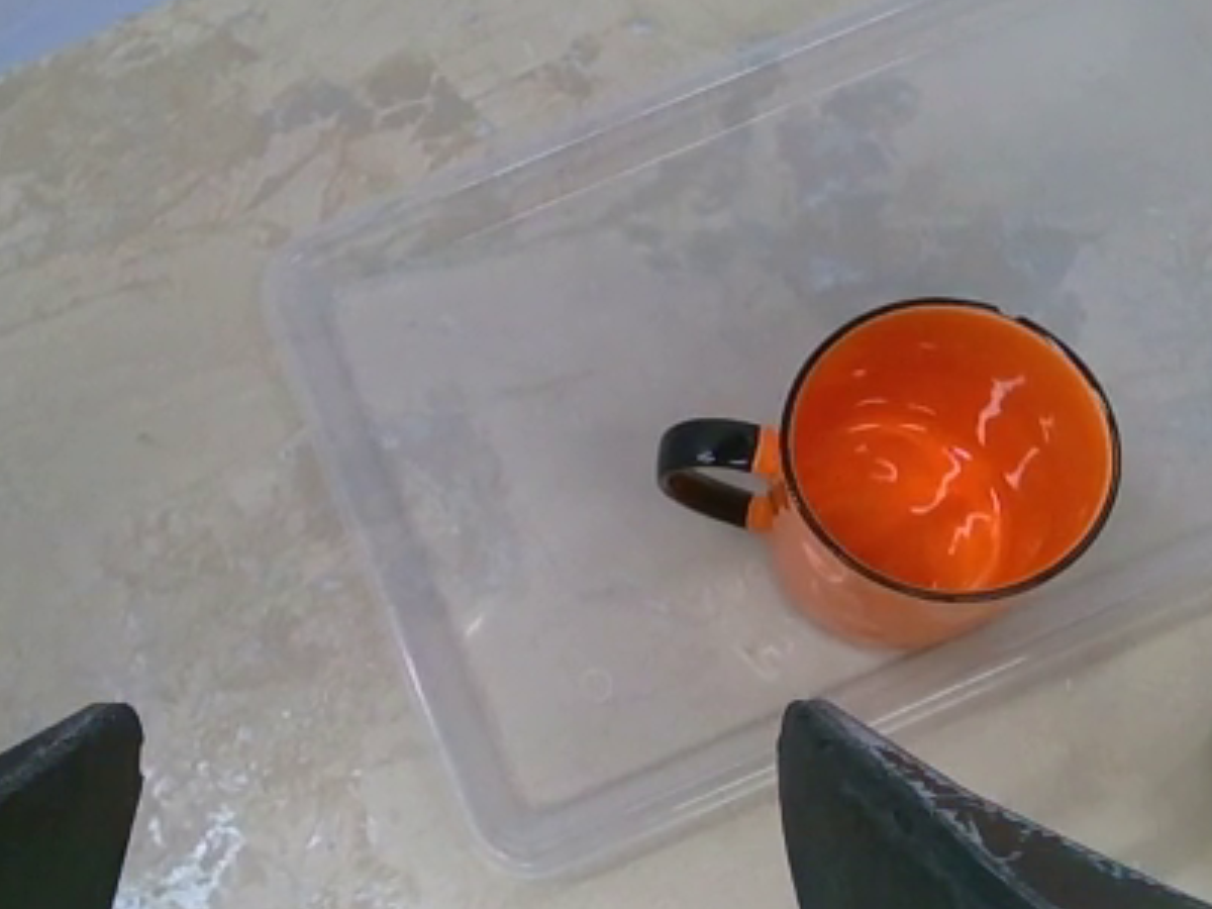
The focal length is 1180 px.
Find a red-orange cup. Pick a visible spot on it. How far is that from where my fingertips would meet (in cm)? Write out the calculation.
Where the fingertips would meet: at (455, 730), depth ~ 14.8 cm
Red-orange cup: at (940, 459), depth ~ 38.9 cm
Ahead = object depth - fingertip depth = 38.9 - 14.8 = 24.1 cm
Right of the fingertips ~ 14.7 cm
Down from the fingertips ~ -4.9 cm
Total distance = sqrt(ahead**2 + right**2 + down**2) = sqrt(24.1**2 + 14.7**2 + (-4.9)**2) = 28.7 cm
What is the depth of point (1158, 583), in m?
0.388
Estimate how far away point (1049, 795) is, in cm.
37.1
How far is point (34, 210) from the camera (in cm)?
46.7
